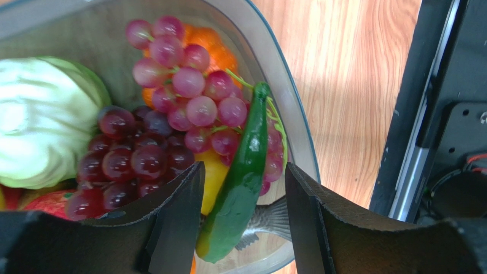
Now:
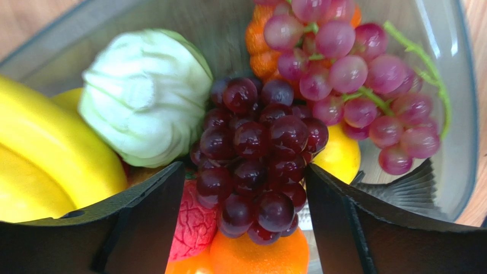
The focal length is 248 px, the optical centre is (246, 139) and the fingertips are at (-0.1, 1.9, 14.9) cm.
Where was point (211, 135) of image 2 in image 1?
[87, 159]
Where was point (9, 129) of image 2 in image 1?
out of view
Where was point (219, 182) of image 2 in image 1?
[88, 203]
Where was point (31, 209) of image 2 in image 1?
out of view
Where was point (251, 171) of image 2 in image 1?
[119, 192]
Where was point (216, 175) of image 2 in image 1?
[85, 196]
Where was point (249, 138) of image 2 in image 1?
[117, 163]
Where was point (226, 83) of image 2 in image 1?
[106, 112]
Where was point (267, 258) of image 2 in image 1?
out of view
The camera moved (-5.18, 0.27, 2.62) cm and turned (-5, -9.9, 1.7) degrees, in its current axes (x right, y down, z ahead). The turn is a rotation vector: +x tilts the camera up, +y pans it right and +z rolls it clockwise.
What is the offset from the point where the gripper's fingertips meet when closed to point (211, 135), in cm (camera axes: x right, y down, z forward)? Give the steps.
Match in image 1: (87, 159)
Lens distortion: small
With the camera's turn undone = (87, 159) rotated by (5, 9.9, -1.7) degrees = (143, 140)
Shift in x = 143 - 211 = -68 px
Pixels from centre = 143 - 246 = -103 px
Depth = (focal length * move right - pixels from centre * move ahead) / shift = (248 * (-5.18) - (-103) * 2.62) / (-68) = (-1284.64 - (-269.86)) / (-68) = -1014.78 / (-68) = 14.9 cm
Right of the camera = (x - centre x) * depth / focal length = (211 - 246) * 14.9 / 248 = -2.1 cm
Down from the camera = (y - centre y) * depth / focal length = (135 - 139) * 14.9 / 248 = -0.2 cm
Offset = (right, down, depth) - fingertips = (-2.1, -0.2, 14.9) - (-0.1, 1.9, 14.9) = (-2.0, -2.1, 0.0) cm
Between the fingers? no
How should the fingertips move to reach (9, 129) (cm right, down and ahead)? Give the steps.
Match in image 1: out of view, so can't triangulate
Depth by eye ~ 13.6 cm
Right of the camera ~ -13.2 cm
Down from the camera ~ -0.5 cm
Offset = (right, down, depth) - fingertips = (-13.2, -0.5, 13.6) - (-0.1, 1.9, 14.9) = (-13.1, -2.4, -1.3) cm
Between the fingers? no
